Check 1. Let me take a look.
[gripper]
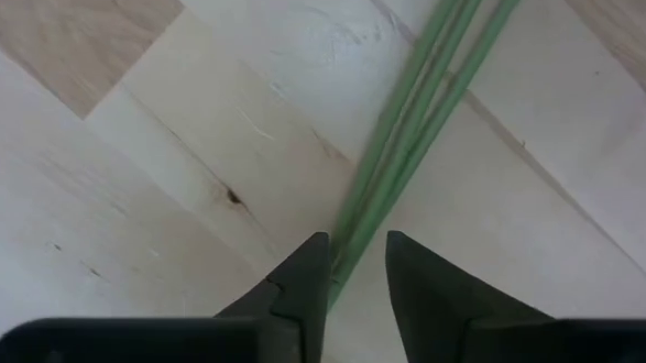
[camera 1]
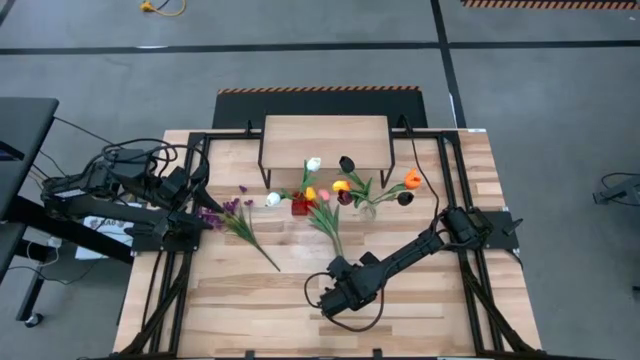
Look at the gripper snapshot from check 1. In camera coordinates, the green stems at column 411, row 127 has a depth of 116 mm.
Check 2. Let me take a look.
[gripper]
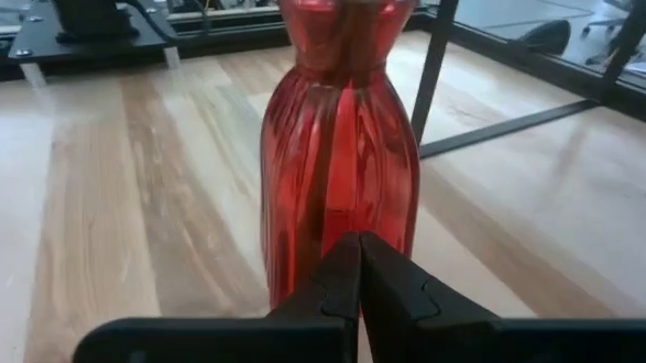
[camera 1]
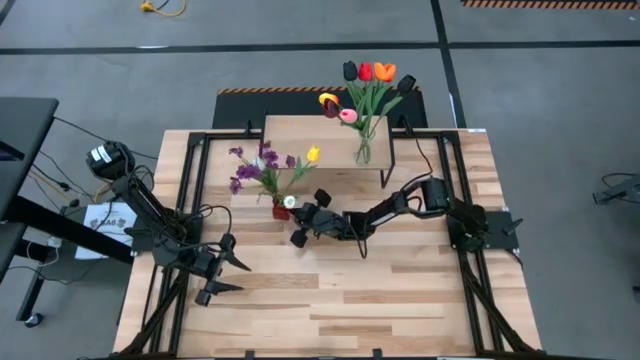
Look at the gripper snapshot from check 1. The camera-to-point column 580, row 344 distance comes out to 36 mm.
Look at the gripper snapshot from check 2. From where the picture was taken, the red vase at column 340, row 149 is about 105 mm away.
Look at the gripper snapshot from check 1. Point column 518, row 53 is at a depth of 118 mm.
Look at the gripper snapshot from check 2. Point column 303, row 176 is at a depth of 108 mm.
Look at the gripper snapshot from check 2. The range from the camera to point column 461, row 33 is 414 mm.
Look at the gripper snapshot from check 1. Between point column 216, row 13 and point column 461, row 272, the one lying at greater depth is point column 216, row 13.
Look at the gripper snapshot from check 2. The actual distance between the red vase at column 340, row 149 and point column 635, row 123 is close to 297 mm.
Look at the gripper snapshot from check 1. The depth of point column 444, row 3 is 114 mm.
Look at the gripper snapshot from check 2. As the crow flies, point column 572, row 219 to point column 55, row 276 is 245 mm.
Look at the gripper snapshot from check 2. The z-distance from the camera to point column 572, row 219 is 186 mm.
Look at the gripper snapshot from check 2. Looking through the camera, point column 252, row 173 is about 206 mm away.
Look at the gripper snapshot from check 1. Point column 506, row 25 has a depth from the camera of 117 mm.
